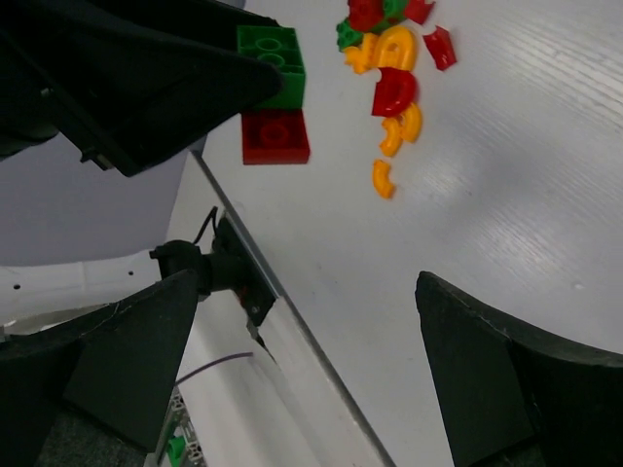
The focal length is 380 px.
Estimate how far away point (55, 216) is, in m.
0.73
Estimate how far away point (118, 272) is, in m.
0.51
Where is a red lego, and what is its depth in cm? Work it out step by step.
Location: (274, 131)
Edge pixels: (242, 137), (306, 136)
Span in pixels = √((306 − 242)² + (137 − 136)²) = 64 px
Actual span ≈ 3.1 cm
Depth = focal length × actual span / span in pixels = 380 × 3.1 / 64 = 18.4 cm
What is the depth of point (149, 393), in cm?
10.8
